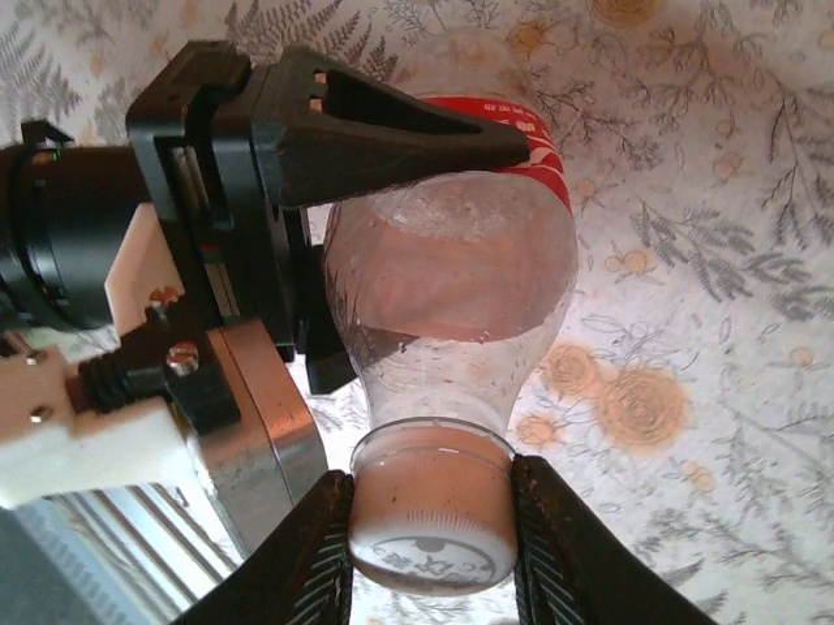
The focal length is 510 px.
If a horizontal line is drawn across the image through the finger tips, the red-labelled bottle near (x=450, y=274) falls above it.
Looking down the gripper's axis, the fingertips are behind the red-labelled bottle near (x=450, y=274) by 3.6 cm.
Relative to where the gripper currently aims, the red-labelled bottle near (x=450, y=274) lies 0.5 cm to the right and 2.9 cm up.
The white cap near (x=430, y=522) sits 7.6 cm from the camera.
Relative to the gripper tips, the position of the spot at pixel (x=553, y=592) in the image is lower.
